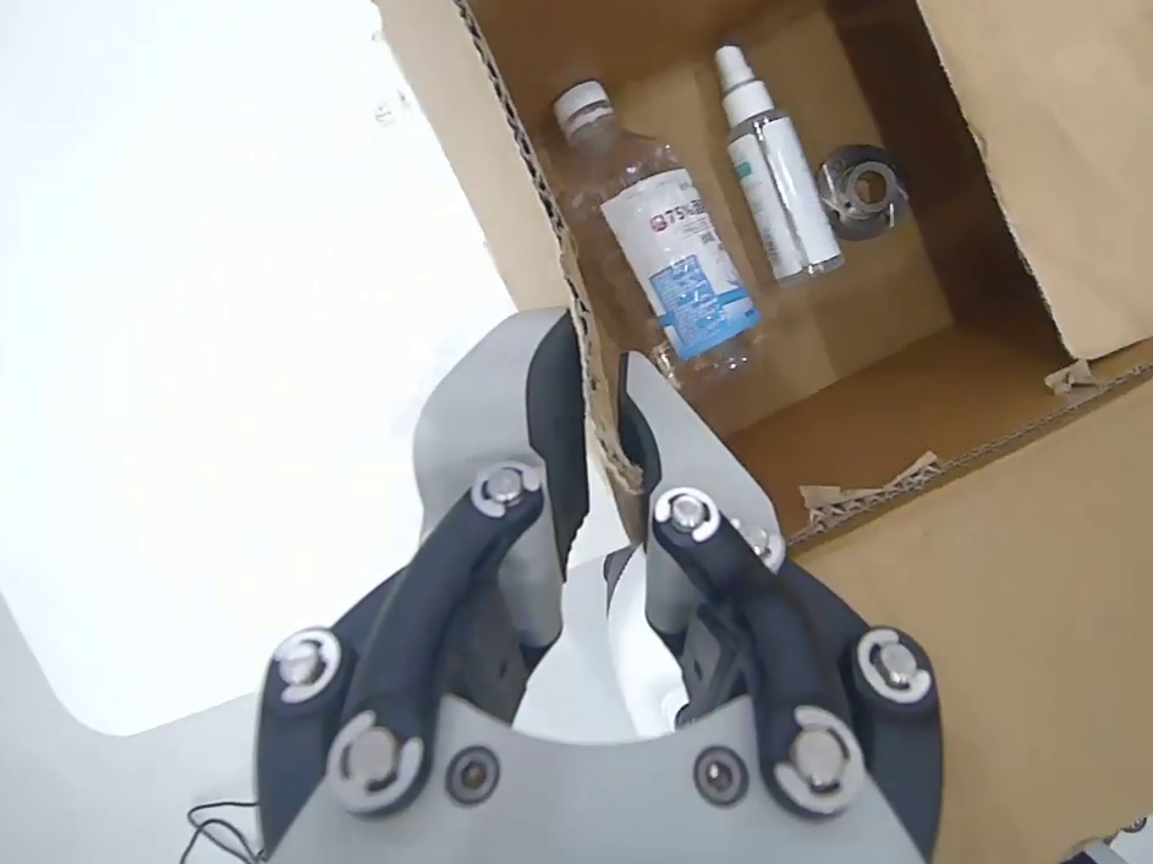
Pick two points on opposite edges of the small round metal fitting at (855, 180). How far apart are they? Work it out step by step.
Physical size ≈ 4.9 cm
Opposite edges: (842, 148), (880, 237)
Size in the image = √((880 − 842)² + (237 − 148)²) = 97 px
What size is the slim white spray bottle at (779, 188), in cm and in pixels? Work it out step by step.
Physical size ≈ 11.9 cm
Opposite edges: (725, 45), (812, 274)
Size in the image = √((812 − 725)² + (274 − 45)²) = 245 px
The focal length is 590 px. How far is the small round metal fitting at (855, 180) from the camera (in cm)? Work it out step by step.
Distance from the camera = focal length × physical size ÷ size in the image = 590 × 4.9 ÷ 97 = 29.8 cm
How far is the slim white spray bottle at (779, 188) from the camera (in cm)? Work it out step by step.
Distance from the camera = focal length × physical size ÷ size in the image = 590 × 11.9 ÷ 245 = 28.7 cm
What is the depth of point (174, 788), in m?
1.017
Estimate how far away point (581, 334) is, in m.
0.123
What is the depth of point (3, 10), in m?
0.292
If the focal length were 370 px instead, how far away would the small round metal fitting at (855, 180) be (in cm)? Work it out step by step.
Distance from the camera = focal length × physical size ÷ size in the image = 370 × 4.9 ÷ 97 = 18.7 cm
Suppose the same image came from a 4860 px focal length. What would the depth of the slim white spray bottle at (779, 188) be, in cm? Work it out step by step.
Distance from the camera = focal length × physical size ÷ size in the image = 4860 × 11.9 ÷ 245 = 236.1 cm
